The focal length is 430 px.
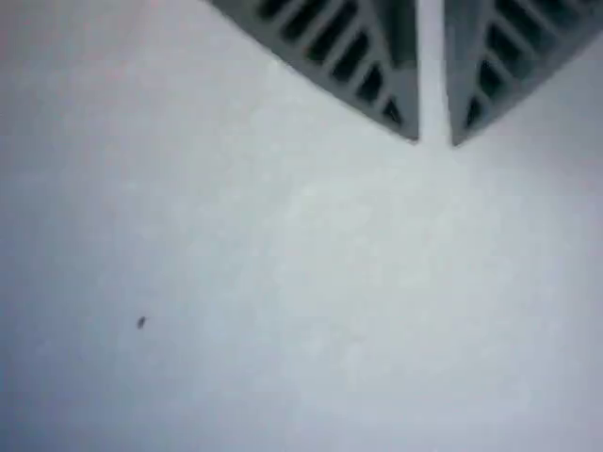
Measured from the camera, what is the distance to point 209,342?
0.517 ft

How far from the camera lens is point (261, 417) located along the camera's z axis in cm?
15.1

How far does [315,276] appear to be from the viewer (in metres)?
0.17

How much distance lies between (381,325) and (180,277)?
0.08 meters

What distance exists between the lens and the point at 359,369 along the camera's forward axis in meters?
0.16

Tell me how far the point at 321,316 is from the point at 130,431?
77 mm

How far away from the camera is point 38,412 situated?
147 mm

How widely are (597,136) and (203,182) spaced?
7.19 inches

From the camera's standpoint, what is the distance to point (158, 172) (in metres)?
0.18

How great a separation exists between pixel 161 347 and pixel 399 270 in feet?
0.31

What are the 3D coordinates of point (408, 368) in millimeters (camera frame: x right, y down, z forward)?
(44, 56, 161)

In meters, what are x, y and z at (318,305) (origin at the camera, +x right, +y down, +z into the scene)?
(0.011, 0.033, 0.165)

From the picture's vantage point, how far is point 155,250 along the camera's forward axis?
6.55 inches

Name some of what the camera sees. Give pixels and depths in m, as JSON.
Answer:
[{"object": "white paper", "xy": [284, 301], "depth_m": 0.164}]

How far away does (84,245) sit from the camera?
0.541 ft
